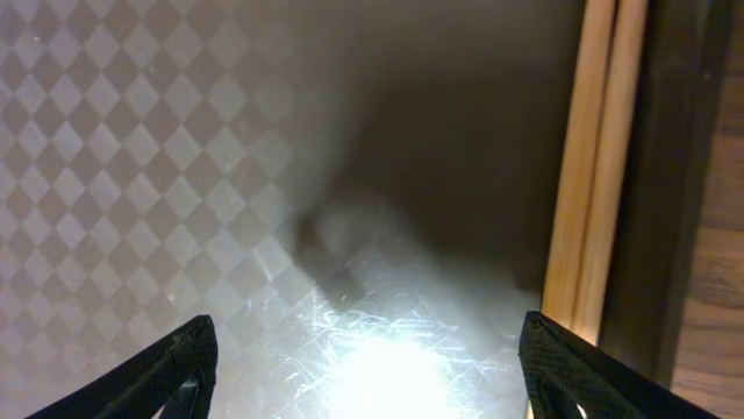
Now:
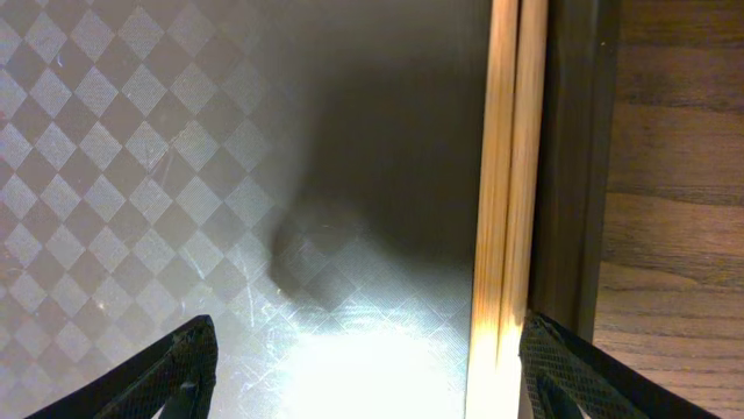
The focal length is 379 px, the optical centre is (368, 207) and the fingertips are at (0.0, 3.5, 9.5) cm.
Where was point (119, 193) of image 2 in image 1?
[195, 194]
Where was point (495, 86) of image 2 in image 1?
[581, 103]
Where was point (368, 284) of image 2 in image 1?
[434, 299]
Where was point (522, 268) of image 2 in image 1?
[596, 297]
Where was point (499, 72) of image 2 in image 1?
[586, 90]
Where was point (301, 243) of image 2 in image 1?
[370, 254]
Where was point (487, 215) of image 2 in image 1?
[563, 237]
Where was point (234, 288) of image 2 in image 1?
[299, 292]
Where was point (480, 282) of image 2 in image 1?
[550, 307]
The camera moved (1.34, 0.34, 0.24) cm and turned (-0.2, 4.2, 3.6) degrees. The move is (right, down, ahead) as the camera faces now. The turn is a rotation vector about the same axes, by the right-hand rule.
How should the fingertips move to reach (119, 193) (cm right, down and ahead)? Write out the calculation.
In image 1: (195, 194)
Lens distortion: small
With the camera's turn undone = (195, 194) rotated by (0.2, -4.2, -3.6) degrees = (160, 204)
Disparity in x = 160 - 119 = 41 px
Pixels from centre = 160 - 368 = -208 px
Depth = (focal length * move right - pixels from centre * move ahead) / disparity = (379 * 1.34 - (-208) * 0.24) / 41 = (507.86 - (-49.92)) / 41 = 557.78 / 41 = 13.6 cm
Right of the camera: about -9.1 cm
Down from the camera: about -0.5 cm
From the fingertips = (right, down, depth) - fingertips = (-9.1, -0.5, 13.6) - (0.0, 3.5, 9.5) = (-9.1, -4.0, 4.1) cm
Would closing now pinch that exact spot? no
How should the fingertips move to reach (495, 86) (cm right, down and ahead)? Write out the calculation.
In image 1: (581, 103)
Lens distortion: small
With the camera's turn undone = (581, 103) rotated by (0.2, -4.2, -3.6) degrees = (539, 94)
Disparity in x = 539 - 495 = 44 px
Pixels from centre = 539 - 368 = 171 px
Depth = (focal length * move right - pixels from centre * move ahead) / disparity = (379 * 1.34 - 171 * 0.24) / 44 = (507.86 - 41.04) / 44 = 466.82 / 44 = 10.6 cm
Right of the camera = (x - centre x) * depth / focal length = (495 - 368) * 10.6 / 379 = 3.6 cm
Down from the camera = (y - centre y) * depth / focal length = (86 - 207) * 10.6 / 379 = -3.4 cm
From the fingertips = (right, down, depth) - fingertips = (3.6, -3.4, 10.6) - (0.0, 3.5, 9.5) = (3.6, -6.9, 1.1) cm
Would closing now pinch that exact spot? no
